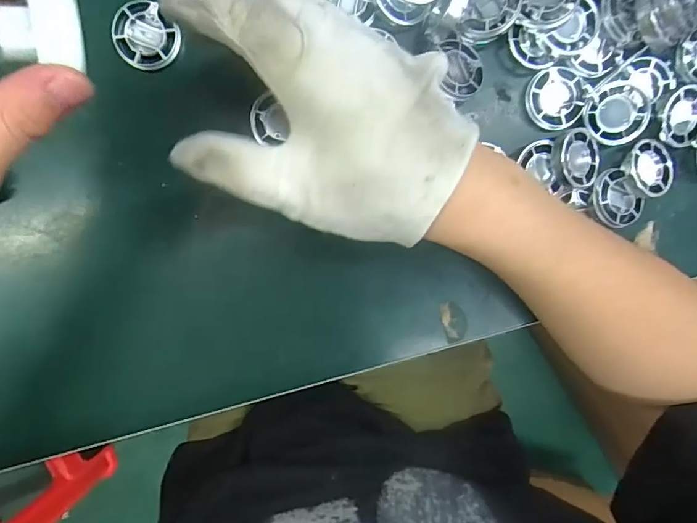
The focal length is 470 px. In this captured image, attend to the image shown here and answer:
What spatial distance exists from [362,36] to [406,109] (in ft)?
0.121

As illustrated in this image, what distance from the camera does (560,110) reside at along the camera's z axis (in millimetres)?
313

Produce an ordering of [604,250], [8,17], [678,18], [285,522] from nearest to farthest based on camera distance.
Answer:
1. [8,17]
2. [604,250]
3. [678,18]
4. [285,522]

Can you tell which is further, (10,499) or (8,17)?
(10,499)

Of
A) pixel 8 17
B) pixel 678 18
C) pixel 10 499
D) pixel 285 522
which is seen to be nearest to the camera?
pixel 8 17

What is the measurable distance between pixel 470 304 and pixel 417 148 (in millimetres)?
159

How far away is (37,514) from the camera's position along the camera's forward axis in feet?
2.830

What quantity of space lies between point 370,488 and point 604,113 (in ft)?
1.069

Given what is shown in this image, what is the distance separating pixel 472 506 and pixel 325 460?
121 mm

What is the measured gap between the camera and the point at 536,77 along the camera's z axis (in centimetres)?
31.0

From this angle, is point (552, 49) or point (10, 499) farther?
point (10, 499)

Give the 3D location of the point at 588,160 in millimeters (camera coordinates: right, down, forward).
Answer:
(159, -67, 313)

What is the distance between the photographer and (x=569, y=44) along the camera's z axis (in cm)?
30.1

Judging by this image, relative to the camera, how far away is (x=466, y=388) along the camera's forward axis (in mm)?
445

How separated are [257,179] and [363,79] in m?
0.061

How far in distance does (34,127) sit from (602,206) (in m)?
0.317

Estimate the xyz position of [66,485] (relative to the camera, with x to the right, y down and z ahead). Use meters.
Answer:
(-0.575, 0.456, 0.964)

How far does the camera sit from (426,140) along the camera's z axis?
0.201m

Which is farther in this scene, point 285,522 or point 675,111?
point 285,522

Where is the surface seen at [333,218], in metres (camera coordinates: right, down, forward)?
(-0.007, -0.019, 0.209)

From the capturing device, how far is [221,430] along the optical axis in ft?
1.454

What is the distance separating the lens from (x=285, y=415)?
416 mm

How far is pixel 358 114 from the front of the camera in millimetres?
188
